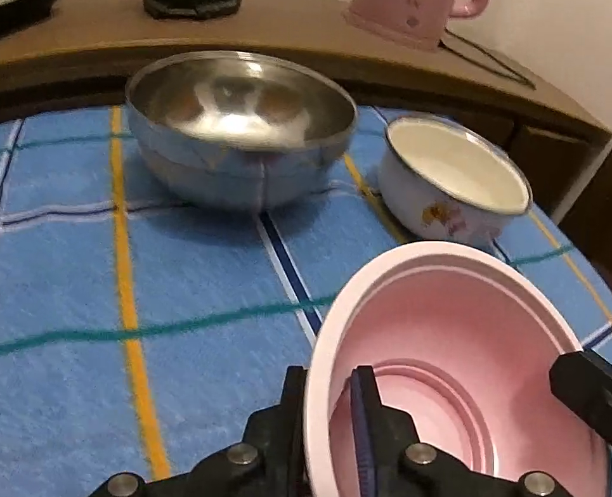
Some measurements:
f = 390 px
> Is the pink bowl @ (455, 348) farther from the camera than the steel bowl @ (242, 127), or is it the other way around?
The steel bowl
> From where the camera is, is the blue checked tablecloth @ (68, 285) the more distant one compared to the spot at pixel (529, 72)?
No
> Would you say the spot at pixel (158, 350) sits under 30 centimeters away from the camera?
Yes
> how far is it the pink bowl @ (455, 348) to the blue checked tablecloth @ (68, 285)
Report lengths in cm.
16.8 centimeters
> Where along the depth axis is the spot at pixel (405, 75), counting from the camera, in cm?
38.7 centimeters
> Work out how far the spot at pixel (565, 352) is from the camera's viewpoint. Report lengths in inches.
4.6 inches
